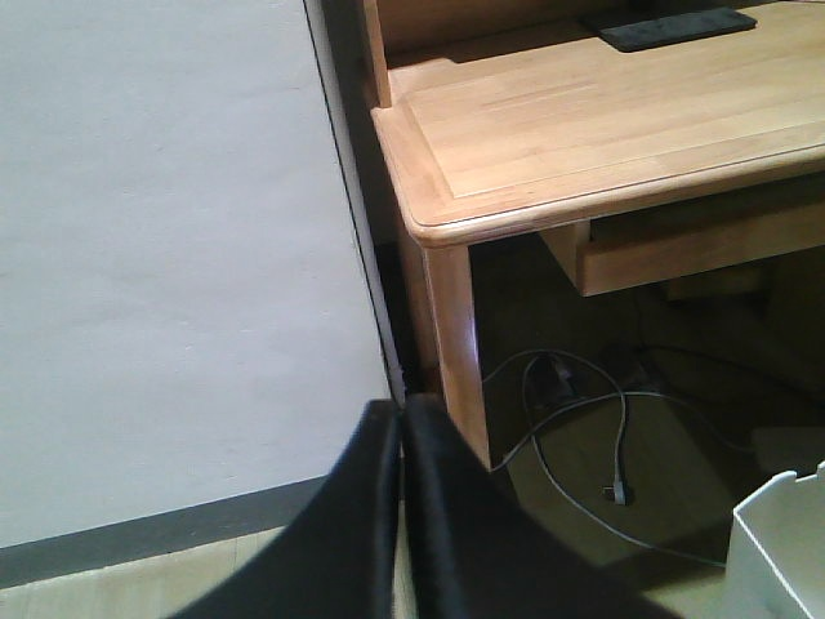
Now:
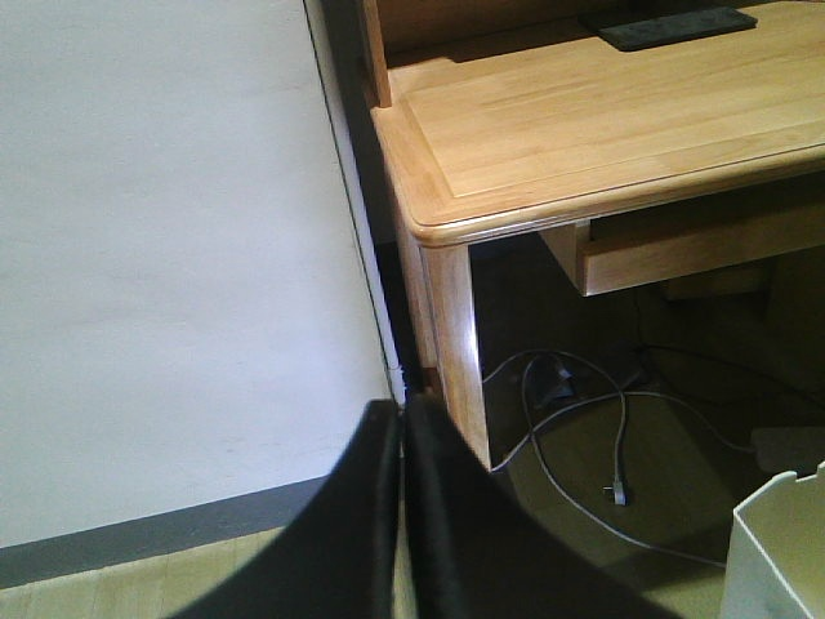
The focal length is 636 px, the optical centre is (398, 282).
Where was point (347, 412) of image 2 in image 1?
[347, 412]
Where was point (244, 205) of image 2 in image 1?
[244, 205]
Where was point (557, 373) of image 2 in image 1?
[557, 373]
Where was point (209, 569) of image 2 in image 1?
[209, 569]
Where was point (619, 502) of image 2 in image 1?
[619, 501]
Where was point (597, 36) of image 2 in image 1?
[597, 37]
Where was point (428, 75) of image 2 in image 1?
[428, 75]
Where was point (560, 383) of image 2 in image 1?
[560, 383]
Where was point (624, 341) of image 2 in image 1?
[624, 341]
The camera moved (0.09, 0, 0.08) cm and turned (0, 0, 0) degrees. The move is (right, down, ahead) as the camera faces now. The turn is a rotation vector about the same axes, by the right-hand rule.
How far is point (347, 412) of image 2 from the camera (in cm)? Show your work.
Same point in image 1: (347, 412)
Lens distortion: small
With the camera's turn undone = (347, 412) rotated by (0, 0, 0) degrees = (347, 412)
Shift in x = 347 − 347 = 0 px, too small to triangulate
Depth ≈ 105.5 cm
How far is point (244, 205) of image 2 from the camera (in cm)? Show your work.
Same point in image 1: (244, 205)
Lens distortion: small
With the camera's turn undone = (244, 205) rotated by (0, 0, 0) degrees = (244, 205)
Shift in x = 244 − 244 = 0 px, too small to triangulate
Depth ≈ 81.6 cm
